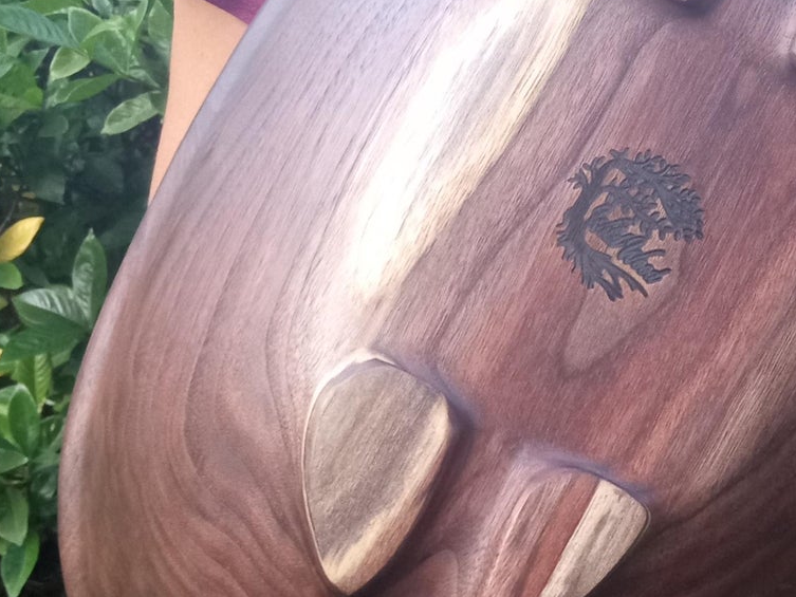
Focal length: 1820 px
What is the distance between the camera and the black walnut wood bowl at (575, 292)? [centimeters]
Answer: 68.5 centimeters
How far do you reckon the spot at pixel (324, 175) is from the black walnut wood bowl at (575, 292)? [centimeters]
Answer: 10.6 centimeters
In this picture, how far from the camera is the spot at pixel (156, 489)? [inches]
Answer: 27.9 inches
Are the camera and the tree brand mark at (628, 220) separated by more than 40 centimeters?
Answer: Yes
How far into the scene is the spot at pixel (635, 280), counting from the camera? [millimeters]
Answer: 691 millimeters
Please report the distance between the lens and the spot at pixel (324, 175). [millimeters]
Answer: 691 millimeters
